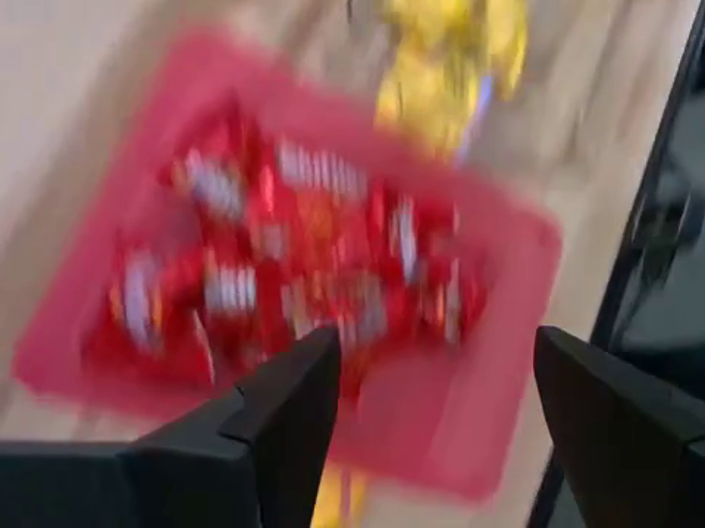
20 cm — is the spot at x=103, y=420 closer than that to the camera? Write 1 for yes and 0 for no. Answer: 0
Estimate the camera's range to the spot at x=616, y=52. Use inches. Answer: approx. 17.0 in
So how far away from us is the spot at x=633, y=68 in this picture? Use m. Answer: approx. 0.439 m
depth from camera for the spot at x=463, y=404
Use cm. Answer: approx. 32.4 cm
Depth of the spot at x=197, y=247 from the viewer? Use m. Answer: approx. 0.281 m
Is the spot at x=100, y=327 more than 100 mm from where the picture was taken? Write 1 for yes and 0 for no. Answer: 1
